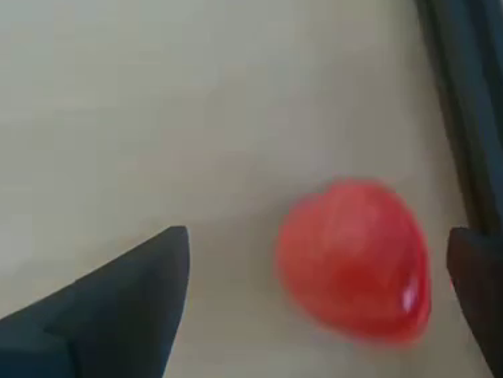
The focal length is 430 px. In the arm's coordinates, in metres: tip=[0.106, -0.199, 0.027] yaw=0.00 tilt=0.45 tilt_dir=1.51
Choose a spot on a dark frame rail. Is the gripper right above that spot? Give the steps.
Dark frame rail: at (490, 110)
Spot straight below the gripper: (321, 244)
Error right in the image ≈ 0.055 m
Error up in the image ≈ 0.043 m
Image right, in the arm's axes = (cos(yaw), sin(yaw)) = (cos(0.00), sin(0.00)) = (1.000, 0.000)
Image up, in the arm's axes = (-sin(yaw), cos(yaw)) = (0.000, 1.000)
Move = error right * image right + error up * image up = 0.055 * (1.000, 0.000) + 0.043 * (0.000, 1.000) = (0.055, 0.043) m
Target = tip + move = (0.106, -0.199) + (0.055, 0.043) = (0.161, -0.156) m
Distance to move = sqrt(0.055^2 + 0.043^2) = 0.070 m
Lined up (within 0.02 m)? 0.070 >= 0.02, so no
